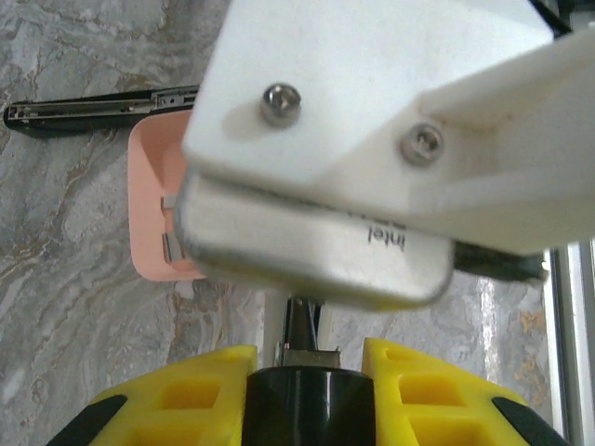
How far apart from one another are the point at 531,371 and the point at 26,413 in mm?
422

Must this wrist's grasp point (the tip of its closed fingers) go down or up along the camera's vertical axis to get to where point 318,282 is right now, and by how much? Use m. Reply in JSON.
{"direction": "up", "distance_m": 0.027}

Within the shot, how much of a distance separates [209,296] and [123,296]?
0.08m

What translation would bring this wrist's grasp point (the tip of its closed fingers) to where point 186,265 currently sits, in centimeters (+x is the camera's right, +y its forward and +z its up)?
(-10.1, 22.0, -0.1)

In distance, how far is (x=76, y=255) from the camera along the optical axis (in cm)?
32.8

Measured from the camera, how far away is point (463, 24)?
5.6 cm

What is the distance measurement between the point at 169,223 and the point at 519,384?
1.024 feet

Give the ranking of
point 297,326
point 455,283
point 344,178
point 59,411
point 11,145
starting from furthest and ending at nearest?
point 11,145 > point 59,411 > point 455,283 > point 297,326 > point 344,178

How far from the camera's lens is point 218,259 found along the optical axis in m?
0.05

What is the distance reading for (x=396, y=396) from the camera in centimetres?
6.4

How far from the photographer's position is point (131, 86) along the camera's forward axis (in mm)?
343

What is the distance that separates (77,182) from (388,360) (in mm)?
352

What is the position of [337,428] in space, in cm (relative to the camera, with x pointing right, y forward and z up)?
(0.6, 6.6, -3.8)

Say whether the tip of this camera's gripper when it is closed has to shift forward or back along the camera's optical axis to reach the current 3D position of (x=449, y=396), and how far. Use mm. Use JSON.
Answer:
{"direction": "back", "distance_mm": 27}

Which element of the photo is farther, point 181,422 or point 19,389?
point 19,389

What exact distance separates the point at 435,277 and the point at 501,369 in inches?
11.34

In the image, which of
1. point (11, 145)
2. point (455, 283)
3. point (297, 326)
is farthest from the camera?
point (11, 145)

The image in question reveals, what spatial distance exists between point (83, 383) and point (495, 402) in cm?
35.5

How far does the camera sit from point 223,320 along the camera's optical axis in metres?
0.31

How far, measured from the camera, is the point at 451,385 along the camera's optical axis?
6.7 cm

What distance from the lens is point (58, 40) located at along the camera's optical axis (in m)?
0.36

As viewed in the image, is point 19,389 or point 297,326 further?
point 19,389

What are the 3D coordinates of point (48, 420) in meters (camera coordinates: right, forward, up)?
(-0.220, 0.313, -0.171)

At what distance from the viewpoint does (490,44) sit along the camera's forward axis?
5.6cm

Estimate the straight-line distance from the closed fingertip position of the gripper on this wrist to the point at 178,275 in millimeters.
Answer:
220

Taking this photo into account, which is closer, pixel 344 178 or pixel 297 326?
pixel 344 178

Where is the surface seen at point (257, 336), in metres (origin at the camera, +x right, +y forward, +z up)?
(-0.037, 0.303, -0.094)
